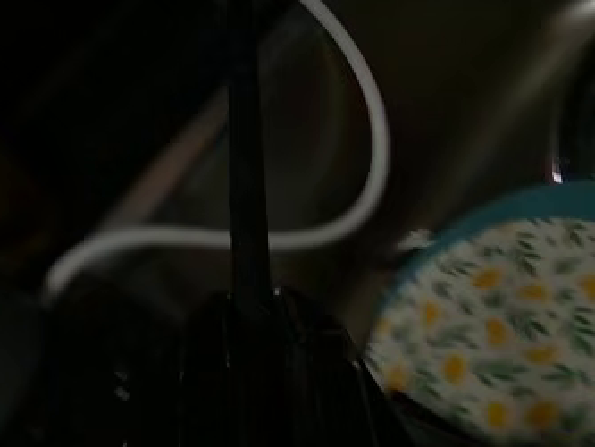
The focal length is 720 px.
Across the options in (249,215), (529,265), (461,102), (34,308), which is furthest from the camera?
(461,102)

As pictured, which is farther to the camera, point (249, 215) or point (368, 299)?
point (368, 299)

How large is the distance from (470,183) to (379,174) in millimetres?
102

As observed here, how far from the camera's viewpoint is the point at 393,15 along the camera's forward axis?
567 millimetres

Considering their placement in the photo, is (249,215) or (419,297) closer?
(249,215)

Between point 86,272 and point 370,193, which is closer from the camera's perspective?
point 86,272

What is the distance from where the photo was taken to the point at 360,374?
83mm

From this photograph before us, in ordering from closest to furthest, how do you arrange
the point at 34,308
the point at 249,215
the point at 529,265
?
the point at 249,215
the point at 34,308
the point at 529,265

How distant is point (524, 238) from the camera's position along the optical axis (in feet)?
1.593

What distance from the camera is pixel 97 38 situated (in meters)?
0.533

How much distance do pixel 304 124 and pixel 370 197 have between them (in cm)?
7.2

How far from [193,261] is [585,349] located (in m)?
0.230

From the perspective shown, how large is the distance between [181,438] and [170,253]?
0.368 metres

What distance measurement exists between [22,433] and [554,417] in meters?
0.282

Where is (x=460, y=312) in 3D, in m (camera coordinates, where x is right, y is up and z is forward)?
(0.105, -0.059, 0.485)

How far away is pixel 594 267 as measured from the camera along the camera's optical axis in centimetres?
44.3

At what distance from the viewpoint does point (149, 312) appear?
34.8 centimetres

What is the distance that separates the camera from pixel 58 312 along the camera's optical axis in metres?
0.381

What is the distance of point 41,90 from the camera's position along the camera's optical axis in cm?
51.4

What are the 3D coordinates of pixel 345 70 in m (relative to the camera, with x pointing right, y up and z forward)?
(0.035, 0.114, 0.546)

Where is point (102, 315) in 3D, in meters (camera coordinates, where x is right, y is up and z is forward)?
(-0.101, -0.048, 0.361)

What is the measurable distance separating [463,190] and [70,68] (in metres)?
0.325

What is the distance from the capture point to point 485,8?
624 mm
